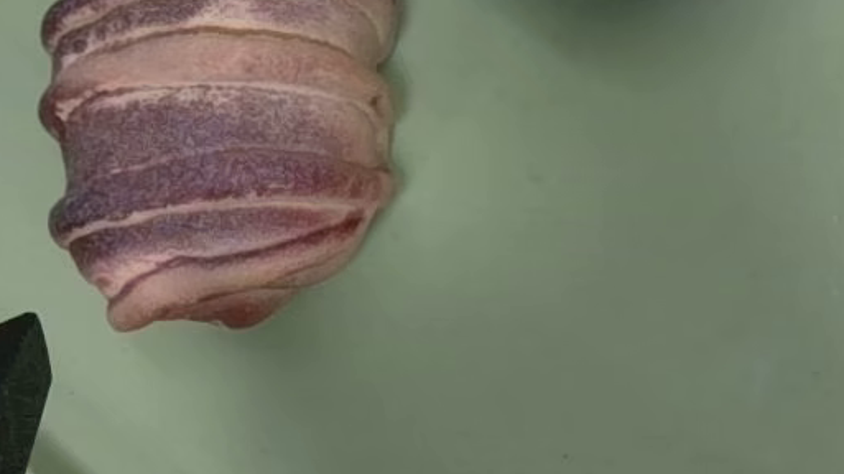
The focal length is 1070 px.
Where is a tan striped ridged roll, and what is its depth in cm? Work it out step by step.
Position in the image: (222, 18)
Edges: (51, 62), (382, 62)
Size in the image = 382 − 51 = 331 px
True size ≈ 6.3 cm
Distance = focal length × true size / size in the image = 1070 × 6.3 / 331 = 20.4 cm
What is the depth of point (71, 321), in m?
0.233
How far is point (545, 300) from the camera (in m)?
0.211
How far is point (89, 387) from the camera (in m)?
0.229
